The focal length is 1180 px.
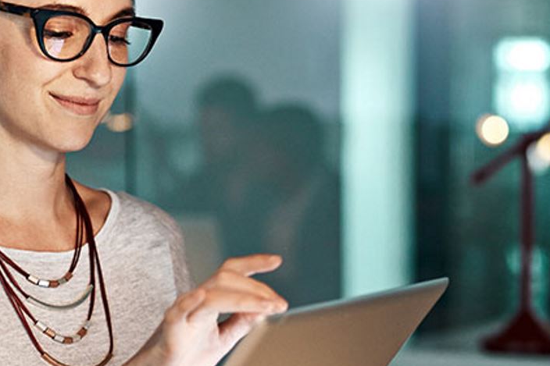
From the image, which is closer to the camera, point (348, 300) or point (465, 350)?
point (348, 300)

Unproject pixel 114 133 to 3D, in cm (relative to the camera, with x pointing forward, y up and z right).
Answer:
(305, 13, -42)

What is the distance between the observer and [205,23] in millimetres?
3520

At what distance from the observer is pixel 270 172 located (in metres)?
3.89

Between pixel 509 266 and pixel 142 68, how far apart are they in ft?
7.75

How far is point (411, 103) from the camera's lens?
4.90 metres

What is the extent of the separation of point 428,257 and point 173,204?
1.90 m

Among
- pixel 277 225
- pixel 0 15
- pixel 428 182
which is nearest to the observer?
pixel 0 15

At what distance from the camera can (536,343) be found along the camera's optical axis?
10.3ft

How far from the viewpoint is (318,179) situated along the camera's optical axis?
4.24m

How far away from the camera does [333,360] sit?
107 centimetres

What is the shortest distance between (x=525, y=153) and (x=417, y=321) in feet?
7.54

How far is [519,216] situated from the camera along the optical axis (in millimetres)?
5024

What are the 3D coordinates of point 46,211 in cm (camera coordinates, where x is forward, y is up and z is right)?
(149, -4, -29)

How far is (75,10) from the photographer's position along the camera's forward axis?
1341mm

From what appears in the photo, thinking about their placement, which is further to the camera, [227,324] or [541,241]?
[541,241]

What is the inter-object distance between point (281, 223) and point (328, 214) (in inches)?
15.5

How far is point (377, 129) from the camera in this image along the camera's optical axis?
468 centimetres

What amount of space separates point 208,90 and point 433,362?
42.1 inches

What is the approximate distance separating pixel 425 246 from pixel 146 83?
2058mm

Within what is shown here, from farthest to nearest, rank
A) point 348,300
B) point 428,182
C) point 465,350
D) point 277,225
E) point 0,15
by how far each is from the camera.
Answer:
point 428,182 > point 277,225 > point 465,350 > point 0,15 > point 348,300

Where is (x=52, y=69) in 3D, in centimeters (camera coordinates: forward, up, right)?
(134, 13, -25)

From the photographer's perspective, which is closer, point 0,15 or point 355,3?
point 0,15
